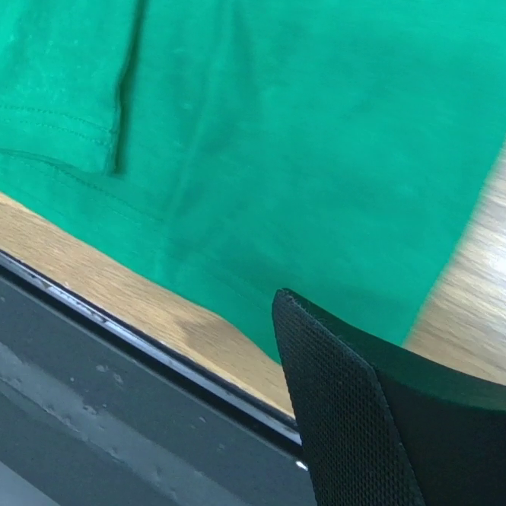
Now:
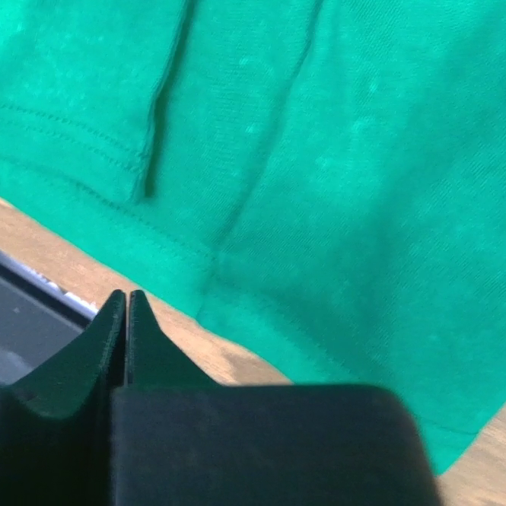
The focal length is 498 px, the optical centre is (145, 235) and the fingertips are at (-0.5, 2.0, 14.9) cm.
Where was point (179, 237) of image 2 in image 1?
[137, 205]
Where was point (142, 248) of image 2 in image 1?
[109, 218]
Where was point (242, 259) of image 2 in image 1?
[185, 218]
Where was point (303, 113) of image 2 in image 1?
[221, 84]
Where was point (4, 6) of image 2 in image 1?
out of view
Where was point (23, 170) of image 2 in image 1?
[12, 159]
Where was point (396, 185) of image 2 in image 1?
[300, 138]
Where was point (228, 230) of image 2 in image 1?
[172, 195]
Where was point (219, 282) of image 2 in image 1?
[169, 242]
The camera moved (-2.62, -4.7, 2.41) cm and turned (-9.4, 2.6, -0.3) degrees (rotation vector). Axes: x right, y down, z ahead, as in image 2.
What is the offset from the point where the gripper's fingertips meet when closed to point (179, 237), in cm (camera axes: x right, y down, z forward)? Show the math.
Match in image 1: (137, 205)
Lens distortion: small
Without the rotation = (137, 205) rotated by (9.4, -2.6, 0.3) degrees = (114, 121)
Parallax in y = 121 − 237 = -116 px
Pixels from centre = 121 − 235 = -114 px
Depth = (focal length × move down − pixels from centre × move ahead) / parallax = (498 × (-4.7) − (-114) × 2.41) / (-116) = (-2340.6 − (-274.74)) / (-116) = -2065.86 / (-116) = 17.8 cm
Right of the camera = (x − centre x) × depth / focal length = (179 − 145) × 17.8 / 498 = 1.2 cm
Down from the camera = (y − centre y) × depth / focal length = (237 − 235) × 17.8 / 498 = 0.1 cm
From the fingertips = (right, down, depth) − fingertips = (1.2, 0.1, 17.8) − (-0.5, 2.0, 14.9) = (1.7, -1.9, 2.9) cm
Is that point where the fingertips would close? no
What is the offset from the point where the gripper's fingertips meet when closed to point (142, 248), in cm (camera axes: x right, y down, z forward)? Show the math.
Match in image 1: (109, 218)
Lens distortion: small
Without the rotation = (109, 218) rotated by (9.4, -2.6, 0.3) degrees = (86, 134)
Parallax in y = 134 − 248 = -114 px
Pixels from centre = 134 − 235 = -101 px
Depth = (focal length × move down − pixels from centre × move ahead) / parallax = (498 × (-4.7) − (-101) × 2.41) / (-114) = (-2340.6 − (-243.41)) / (-114) = -2097.19 / (-114) = 18.4 cm
Right of the camera = (x − centre x) × depth / focal length = (142 − 145) × 18.4 / 498 = -0.1 cm
Down from the camera = (y − centre y) × depth / focal length = (248 − 235) × 18.4 / 498 = 0.5 cm
From the fingertips = (right, down, depth) − fingertips = (-0.1, 0.5, 18.4) − (-0.5, 2.0, 14.9) = (0.4, -1.5, 3.5) cm
Is that point where the fingertips would close? no
